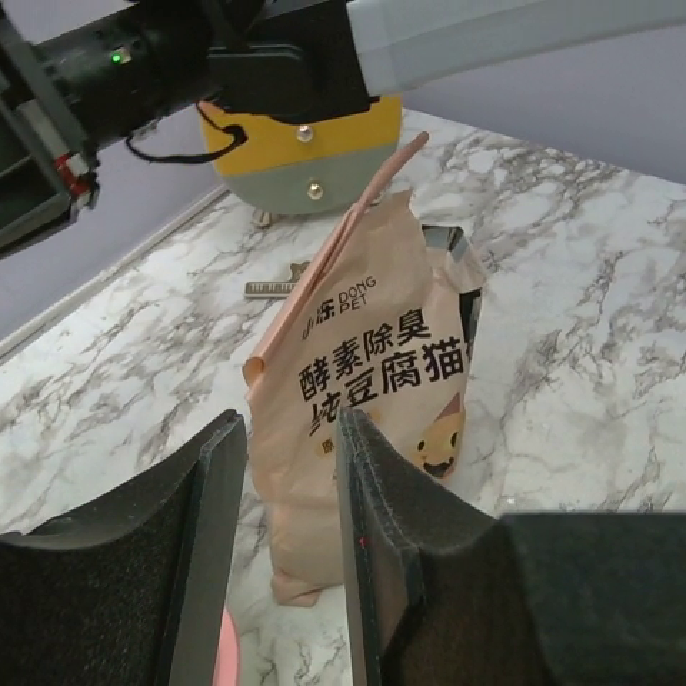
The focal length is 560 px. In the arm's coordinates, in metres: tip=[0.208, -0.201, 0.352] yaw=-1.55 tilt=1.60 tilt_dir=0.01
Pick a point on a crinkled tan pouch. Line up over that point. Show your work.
Crinkled tan pouch: at (373, 332)
Where the gripper would land: (379, 685)
Error right in the picture ~ 0.023 m
Error up in the picture ~ 0.158 m
Picture right, in the arm's axes = (cos(yaw), sin(yaw)) = (cos(-1.55), sin(-1.55)) = (0.021, -1.000)
Picture up, in the arm's axes = (-sin(yaw), cos(yaw)) = (1.000, 0.021)
Move = error right * picture right + error up * picture up = 0.023 * (0.021, -1.000) + 0.158 * (1.000, 0.021) = (0.158, -0.020) m
Goal = tip + move = (0.208, -0.201) + (0.158, -0.020) = (0.366, -0.221) m
Distance to move = sqrt(0.158**2 + (-0.020)**2) = 0.159 m
Lined up before the move (within 0.02 m)? 0.159 >= 0.02, so no
